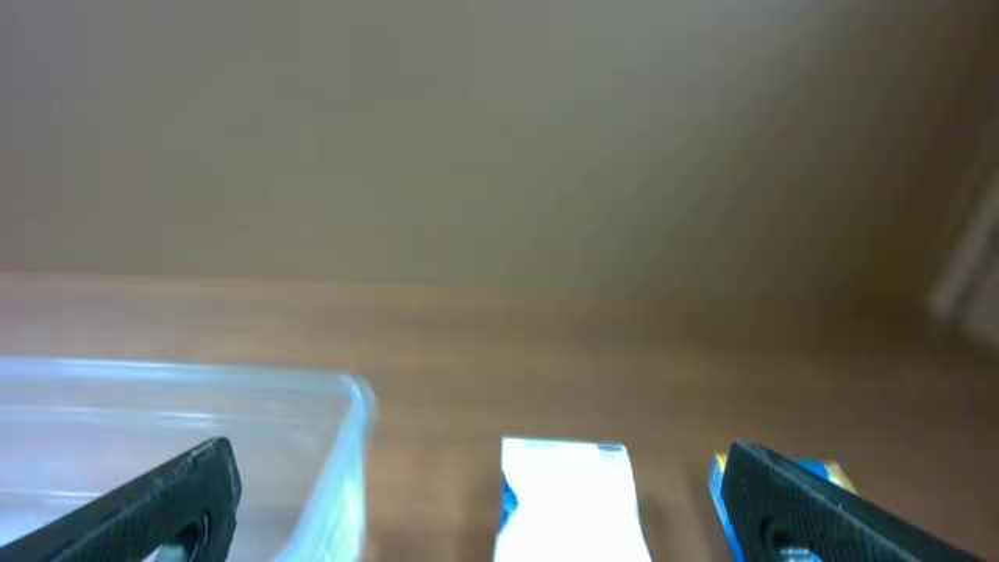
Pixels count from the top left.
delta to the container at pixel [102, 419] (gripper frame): left 31.0 cm, then down 19.2 cm, then forward 23.8 cm
